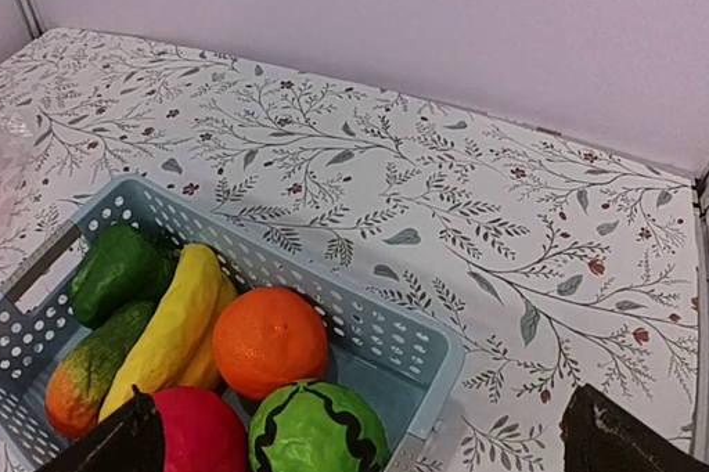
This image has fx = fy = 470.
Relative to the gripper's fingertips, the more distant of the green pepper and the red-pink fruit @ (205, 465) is the green pepper.
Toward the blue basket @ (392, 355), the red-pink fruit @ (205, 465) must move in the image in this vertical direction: up.
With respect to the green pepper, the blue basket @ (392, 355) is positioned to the right in the frame.
